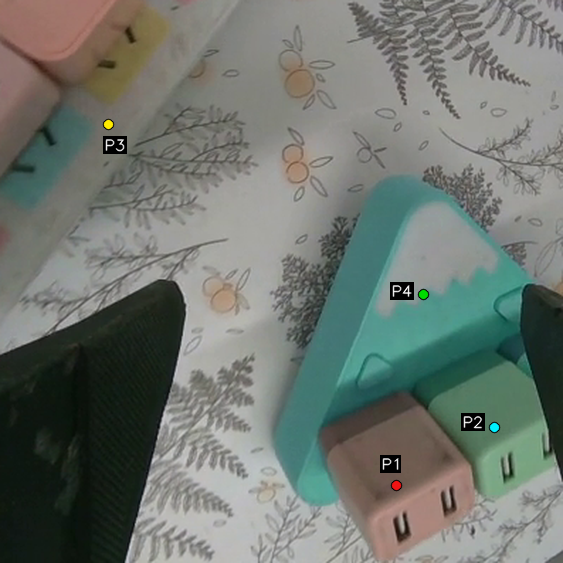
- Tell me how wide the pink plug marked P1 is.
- 0.042 m
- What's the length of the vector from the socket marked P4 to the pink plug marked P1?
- 0.068 m
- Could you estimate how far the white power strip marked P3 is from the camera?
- 0.181 m
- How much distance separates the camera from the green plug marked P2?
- 0.193 m
